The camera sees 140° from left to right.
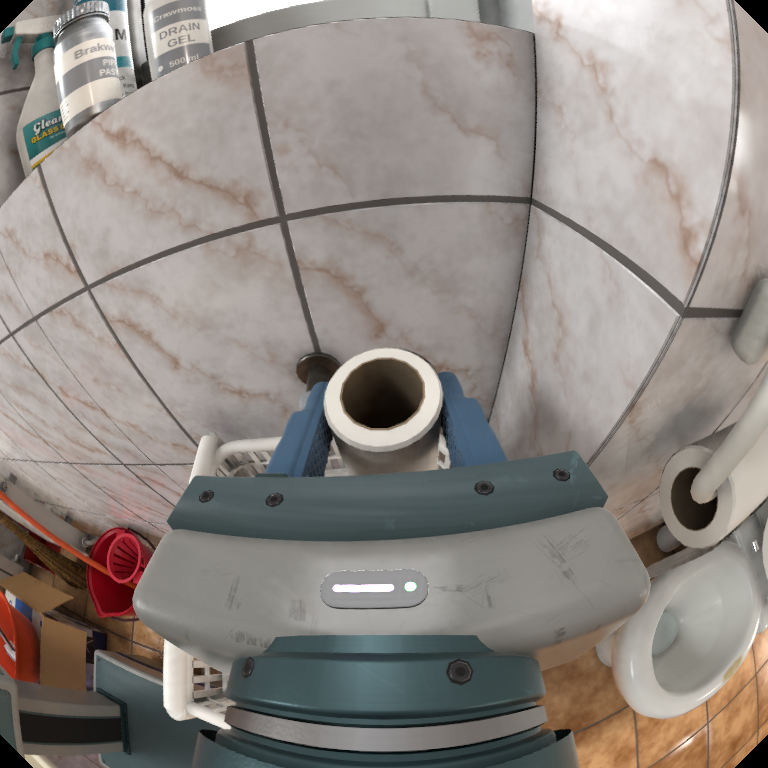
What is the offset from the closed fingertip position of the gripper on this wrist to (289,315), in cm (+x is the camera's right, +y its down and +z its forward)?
(-7.9, -6.2, 8.5)

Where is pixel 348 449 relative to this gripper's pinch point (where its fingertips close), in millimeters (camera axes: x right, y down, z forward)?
(-15, 21, -40)

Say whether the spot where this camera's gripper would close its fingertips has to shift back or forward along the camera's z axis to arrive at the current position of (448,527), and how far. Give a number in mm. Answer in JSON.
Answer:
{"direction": "back", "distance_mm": 105}

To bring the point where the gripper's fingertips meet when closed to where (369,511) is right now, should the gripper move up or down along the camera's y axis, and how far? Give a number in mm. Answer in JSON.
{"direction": "down", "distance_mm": 23}

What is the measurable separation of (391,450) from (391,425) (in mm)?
72

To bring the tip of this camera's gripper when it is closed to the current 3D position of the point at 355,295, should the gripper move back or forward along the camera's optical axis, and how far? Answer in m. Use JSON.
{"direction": "forward", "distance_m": 0.078}

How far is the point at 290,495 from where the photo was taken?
2.81 inches

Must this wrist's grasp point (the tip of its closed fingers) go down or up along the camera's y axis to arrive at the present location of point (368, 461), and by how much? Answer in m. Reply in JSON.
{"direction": "down", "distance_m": 0.026}

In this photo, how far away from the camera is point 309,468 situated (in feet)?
0.340

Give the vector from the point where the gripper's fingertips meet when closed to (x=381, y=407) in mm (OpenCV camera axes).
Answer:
(-2, 8, 11)

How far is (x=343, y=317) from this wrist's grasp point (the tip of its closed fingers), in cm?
11.5

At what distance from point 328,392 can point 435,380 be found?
4.8cm

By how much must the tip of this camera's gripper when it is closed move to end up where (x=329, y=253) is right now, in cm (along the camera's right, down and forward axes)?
(-4.0, -10.0, 5.0)

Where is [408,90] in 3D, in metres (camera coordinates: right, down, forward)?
(0.015, -0.181, 0.133)

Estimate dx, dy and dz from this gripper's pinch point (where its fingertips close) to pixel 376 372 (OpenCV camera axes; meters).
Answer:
(-0.004, -0.011, -0.009)

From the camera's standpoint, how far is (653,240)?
0.092m

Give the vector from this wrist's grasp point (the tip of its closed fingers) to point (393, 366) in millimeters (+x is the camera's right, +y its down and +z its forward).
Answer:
(4, -14, -12)

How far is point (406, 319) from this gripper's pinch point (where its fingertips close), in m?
0.117

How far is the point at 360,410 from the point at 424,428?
53mm

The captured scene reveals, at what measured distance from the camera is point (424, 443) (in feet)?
0.408
